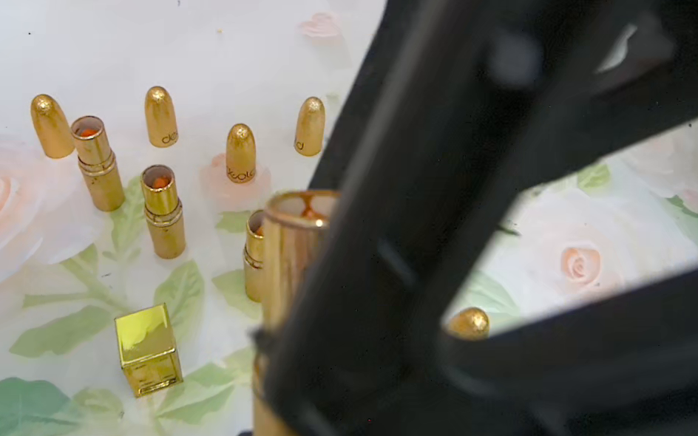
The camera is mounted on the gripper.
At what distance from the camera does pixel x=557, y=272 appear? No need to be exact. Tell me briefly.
Its depth is about 325 millimetres.
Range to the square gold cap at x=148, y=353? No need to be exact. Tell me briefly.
Somewhere near 218 millimetres.
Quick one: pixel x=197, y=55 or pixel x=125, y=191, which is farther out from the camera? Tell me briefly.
It would be pixel x=197, y=55.
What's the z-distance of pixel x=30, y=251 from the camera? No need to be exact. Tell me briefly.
274 millimetres or so.
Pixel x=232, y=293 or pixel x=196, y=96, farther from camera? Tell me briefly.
Pixel x=196, y=96 is farther.
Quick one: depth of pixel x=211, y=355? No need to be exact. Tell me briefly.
Somewhere near 261 millimetres.
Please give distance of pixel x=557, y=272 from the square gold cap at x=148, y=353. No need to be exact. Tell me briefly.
Roughly 244 millimetres.
